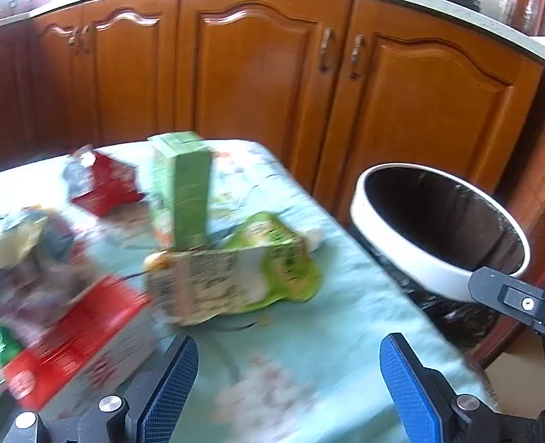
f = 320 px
Q1. Let me know the depth of pixel (498, 186).
A1. 718 mm

Q2. Let me know the depth of the teal cloth located at (337, 326).
A2. 201 mm

Q3. Let me know the depth of pixel (532, 54).
A3. 465 mm

Q4. Let me know the depth of pixel (467, 318).
A4. 236 mm

Q5. Let me know the depth of pixel (468, 374).
A5. 173 mm

Q6. Let me know the depth of pixel (268, 199).
A6. 312 mm

